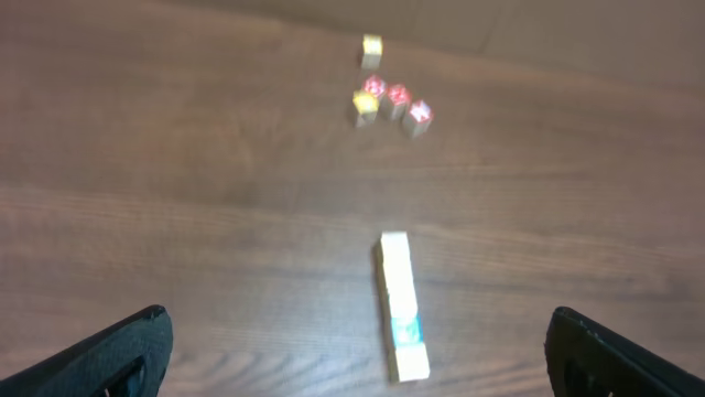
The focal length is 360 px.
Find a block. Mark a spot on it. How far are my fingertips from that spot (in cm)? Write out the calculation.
Where the fingertips would meet: at (351, 326), depth ≈ 9.5 cm
Block: at (420, 116), depth ≈ 51.3 cm
Ahead = object depth − fingertip depth = 51.3 − 9.5 = 41.8 cm
Right of the fingertips ≈ 9.5 cm
Down from the fingertips ≈ -15.3 cm
Straight-line distance = √(ahead² + right² + down²) = √(41.8² + 9.5² + (-15.3)²) = 45.5 cm
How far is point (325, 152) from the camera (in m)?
0.490
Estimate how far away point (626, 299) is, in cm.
46.3
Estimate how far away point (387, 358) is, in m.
0.373
